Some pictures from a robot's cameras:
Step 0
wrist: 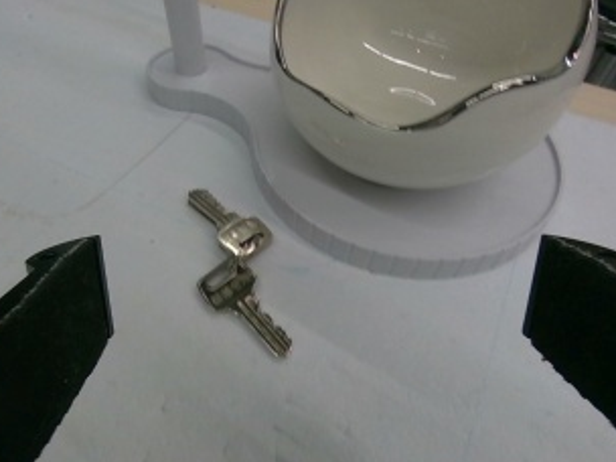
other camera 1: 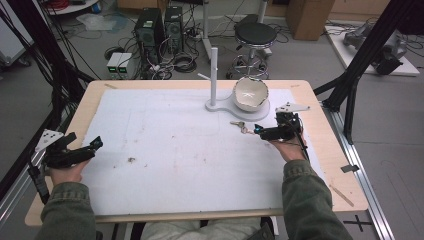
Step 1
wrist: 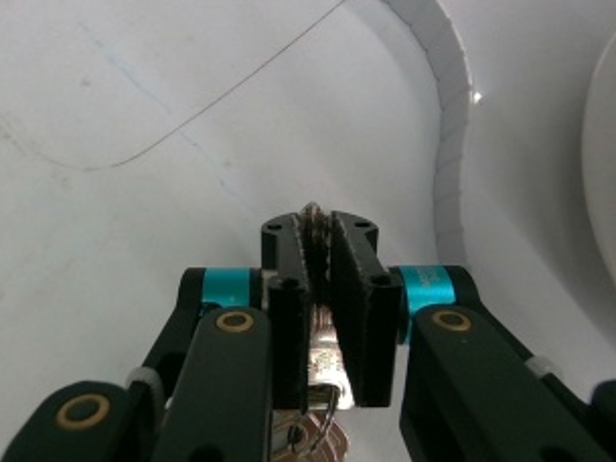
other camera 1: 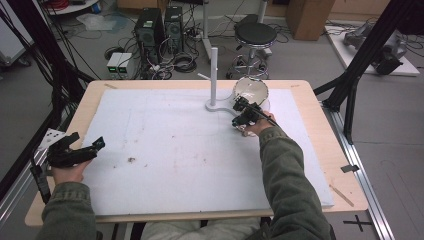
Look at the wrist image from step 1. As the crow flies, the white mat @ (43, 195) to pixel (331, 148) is 8.6 centimeters.
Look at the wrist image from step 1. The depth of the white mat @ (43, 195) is 12.0 centimeters.
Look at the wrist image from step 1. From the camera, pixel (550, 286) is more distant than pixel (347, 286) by 3.5 centimeters.
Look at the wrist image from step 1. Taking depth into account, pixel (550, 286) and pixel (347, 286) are 6.7 centimeters apart.
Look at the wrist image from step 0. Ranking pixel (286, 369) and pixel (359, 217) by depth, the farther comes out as pixel (359, 217).
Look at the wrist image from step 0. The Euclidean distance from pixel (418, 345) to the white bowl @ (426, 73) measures 15.2 centimeters.
